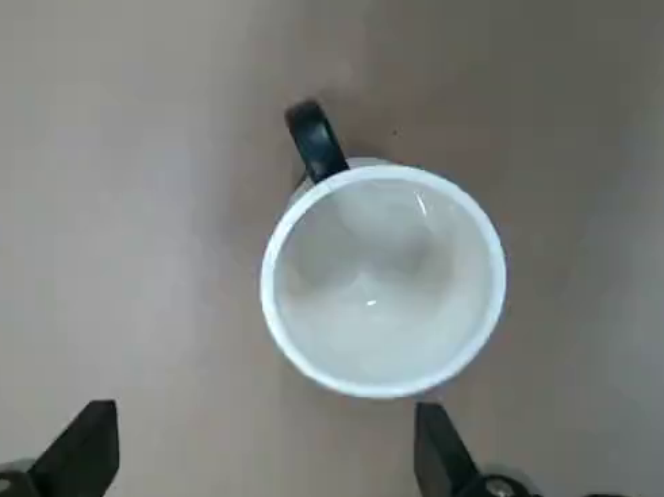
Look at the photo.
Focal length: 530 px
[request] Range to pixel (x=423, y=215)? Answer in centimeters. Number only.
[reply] 28.5
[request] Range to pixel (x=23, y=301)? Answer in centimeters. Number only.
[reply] 28.4
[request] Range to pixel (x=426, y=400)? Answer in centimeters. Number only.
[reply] 31.6
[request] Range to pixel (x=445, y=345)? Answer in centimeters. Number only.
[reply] 22.6
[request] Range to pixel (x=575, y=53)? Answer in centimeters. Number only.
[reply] 27.2
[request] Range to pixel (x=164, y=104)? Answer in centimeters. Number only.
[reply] 26.3
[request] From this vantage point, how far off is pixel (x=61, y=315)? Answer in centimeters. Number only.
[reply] 28.7
